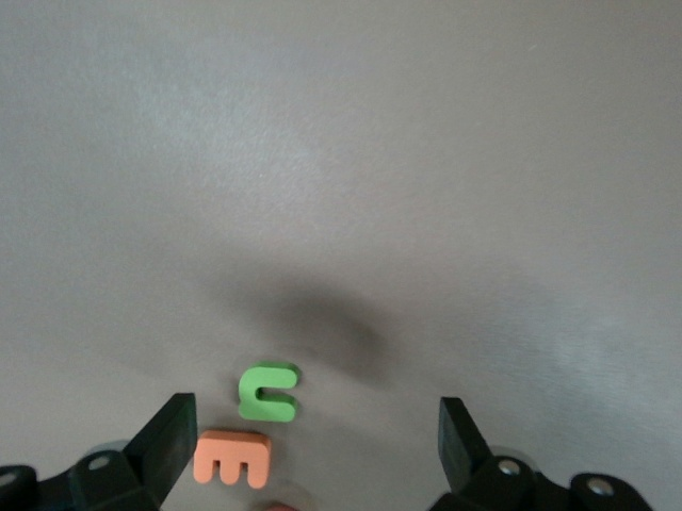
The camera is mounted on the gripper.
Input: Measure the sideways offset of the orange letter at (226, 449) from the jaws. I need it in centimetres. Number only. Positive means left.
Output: +4.1
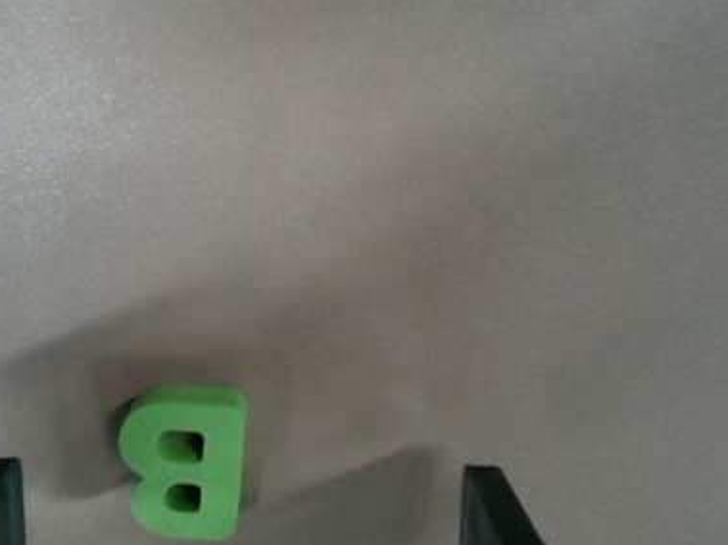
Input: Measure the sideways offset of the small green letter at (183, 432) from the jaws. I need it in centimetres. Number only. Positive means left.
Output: +1.2
